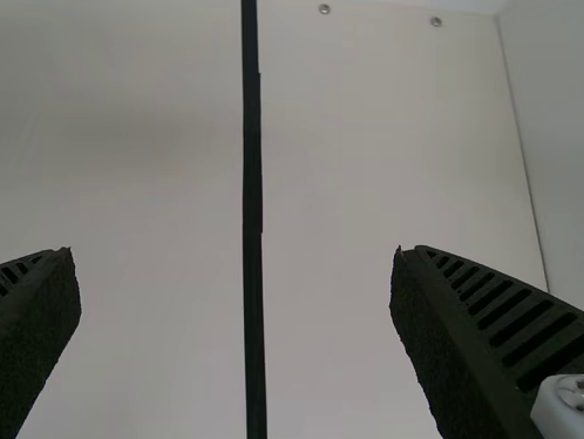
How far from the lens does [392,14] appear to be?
22.08 inches

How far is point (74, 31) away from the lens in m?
0.465

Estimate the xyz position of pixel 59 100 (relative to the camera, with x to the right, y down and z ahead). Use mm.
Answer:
(-228, -116, 439)

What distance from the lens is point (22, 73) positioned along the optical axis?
1.442ft

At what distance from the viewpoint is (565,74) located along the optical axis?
48.6 cm

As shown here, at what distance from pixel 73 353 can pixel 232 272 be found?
0.497ft

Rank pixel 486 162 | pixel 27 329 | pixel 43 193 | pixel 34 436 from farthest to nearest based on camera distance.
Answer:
pixel 486 162
pixel 43 193
pixel 34 436
pixel 27 329

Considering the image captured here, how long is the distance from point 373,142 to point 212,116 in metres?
0.172

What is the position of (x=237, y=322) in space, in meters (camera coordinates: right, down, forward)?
(-0.049, 0.092, 0.410)

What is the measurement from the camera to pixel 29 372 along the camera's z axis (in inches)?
3.38

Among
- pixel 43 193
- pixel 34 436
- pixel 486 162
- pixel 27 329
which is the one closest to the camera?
pixel 27 329

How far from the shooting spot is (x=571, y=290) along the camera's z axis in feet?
1.524

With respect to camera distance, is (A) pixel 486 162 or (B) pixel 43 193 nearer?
(B) pixel 43 193

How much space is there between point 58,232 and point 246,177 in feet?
0.595

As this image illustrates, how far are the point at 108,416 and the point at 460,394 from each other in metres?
0.362

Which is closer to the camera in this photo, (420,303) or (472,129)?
(420,303)

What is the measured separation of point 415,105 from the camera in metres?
0.526

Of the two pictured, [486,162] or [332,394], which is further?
[486,162]

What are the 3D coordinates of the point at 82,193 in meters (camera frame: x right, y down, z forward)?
(-0.194, -0.024, 0.416)

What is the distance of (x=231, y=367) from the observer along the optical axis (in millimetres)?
397

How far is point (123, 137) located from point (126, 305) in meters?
0.163

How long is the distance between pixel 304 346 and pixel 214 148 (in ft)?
0.689

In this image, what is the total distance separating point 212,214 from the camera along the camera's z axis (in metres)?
0.436
